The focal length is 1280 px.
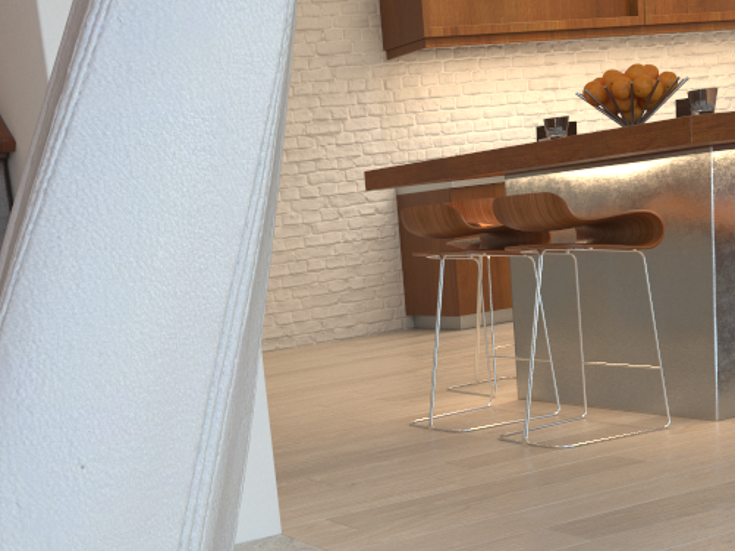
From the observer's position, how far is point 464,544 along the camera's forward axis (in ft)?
9.66

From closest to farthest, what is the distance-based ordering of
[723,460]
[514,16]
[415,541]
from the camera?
[415,541] < [723,460] < [514,16]

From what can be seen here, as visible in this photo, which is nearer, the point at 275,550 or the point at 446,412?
the point at 275,550

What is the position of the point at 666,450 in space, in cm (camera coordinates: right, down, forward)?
(87, 51, 381)

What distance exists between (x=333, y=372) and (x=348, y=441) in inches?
81.5

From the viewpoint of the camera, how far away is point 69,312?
66 centimetres

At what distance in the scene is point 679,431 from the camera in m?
4.08

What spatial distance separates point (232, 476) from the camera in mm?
736

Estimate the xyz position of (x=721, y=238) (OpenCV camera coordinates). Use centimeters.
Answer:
(108, -10, 418)

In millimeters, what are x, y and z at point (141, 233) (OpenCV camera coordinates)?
(-117, -22, 677)

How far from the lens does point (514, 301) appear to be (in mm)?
5034

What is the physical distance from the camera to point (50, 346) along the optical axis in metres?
0.65

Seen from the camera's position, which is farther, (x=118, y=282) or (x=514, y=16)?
(x=514, y=16)

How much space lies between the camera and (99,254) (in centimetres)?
67

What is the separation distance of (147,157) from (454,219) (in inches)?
149

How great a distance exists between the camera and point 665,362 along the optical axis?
14.3 ft

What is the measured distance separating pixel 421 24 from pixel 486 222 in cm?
278

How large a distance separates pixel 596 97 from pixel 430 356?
246 centimetres

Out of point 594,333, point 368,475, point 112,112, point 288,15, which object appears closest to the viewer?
point 112,112

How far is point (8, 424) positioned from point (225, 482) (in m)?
0.14

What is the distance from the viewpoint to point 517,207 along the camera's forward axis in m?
4.09

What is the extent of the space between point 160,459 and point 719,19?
29.6 feet

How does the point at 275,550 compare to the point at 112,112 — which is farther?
the point at 275,550
